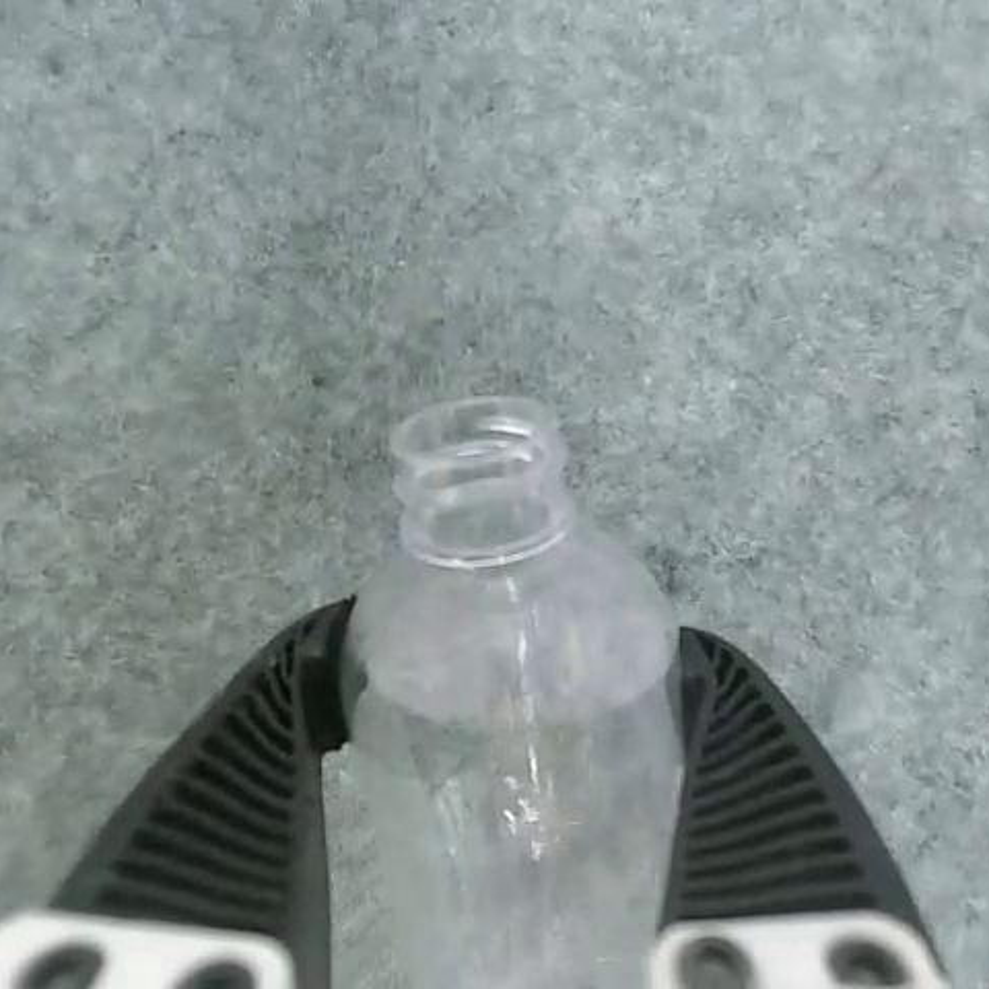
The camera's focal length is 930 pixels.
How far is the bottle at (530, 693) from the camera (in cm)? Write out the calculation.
Real size ≈ 4.3 cm
Opposite edges: (347, 693), (676, 693)
Apparent size = 676 - 347 = 329 px
Distance from the camera = focal length × real size / apparent size = 930 × 4.3 / 329 = 12.2 cm
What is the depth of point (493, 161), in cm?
20.7
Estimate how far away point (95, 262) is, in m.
0.194
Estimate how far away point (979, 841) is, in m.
0.193
